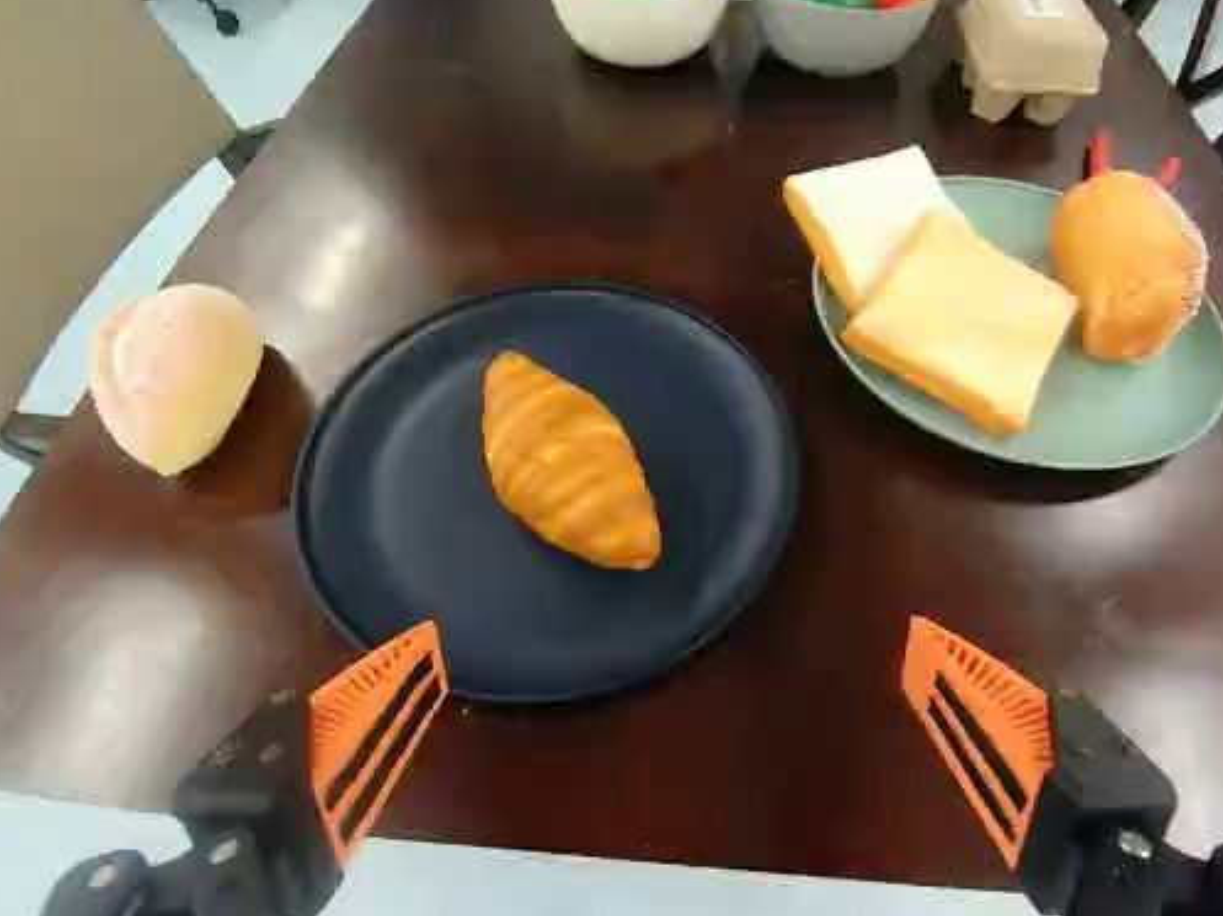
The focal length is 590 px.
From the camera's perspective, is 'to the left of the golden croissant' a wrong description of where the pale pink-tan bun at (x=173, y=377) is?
no
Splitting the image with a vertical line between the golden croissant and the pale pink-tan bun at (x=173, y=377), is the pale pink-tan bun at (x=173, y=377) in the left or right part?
left
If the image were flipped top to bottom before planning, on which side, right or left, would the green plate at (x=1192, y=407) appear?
right
